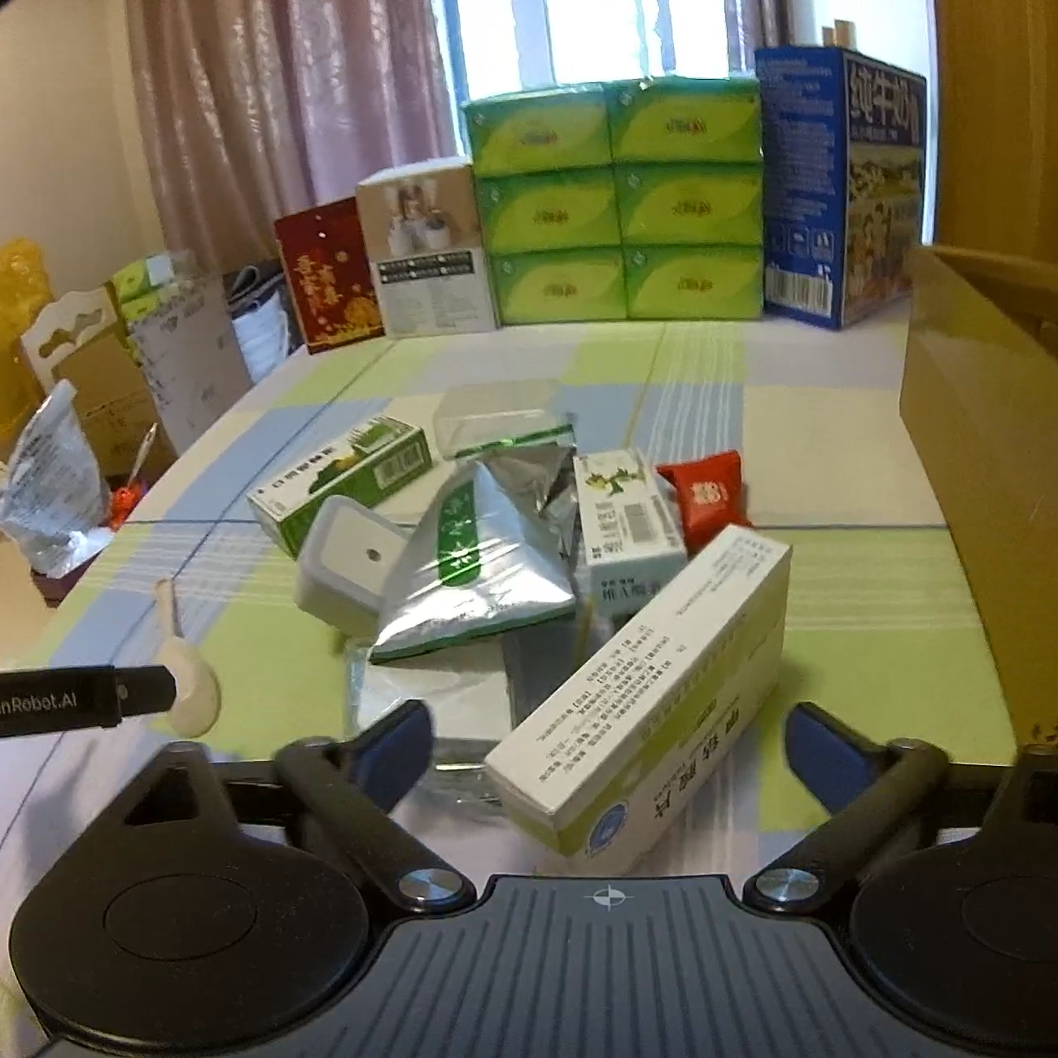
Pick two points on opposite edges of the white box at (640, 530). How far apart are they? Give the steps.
Real size ≈ 3.9 cm
Endpoints: (583, 537), (675, 527)
Size in pixels = √((675 - 583)² + (537 - 527)²) = 93 px
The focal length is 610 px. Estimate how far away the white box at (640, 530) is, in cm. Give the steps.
Depth = focal length · real size / size in pixels = 610 · 3.9 / 93 = 25.6 cm
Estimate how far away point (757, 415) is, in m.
0.410
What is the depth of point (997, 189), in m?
0.508
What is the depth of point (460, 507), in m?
0.269
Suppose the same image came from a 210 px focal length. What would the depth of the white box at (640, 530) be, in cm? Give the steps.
Depth = focal length · real size / size in pixels = 210 · 3.9 / 93 = 8.8 cm
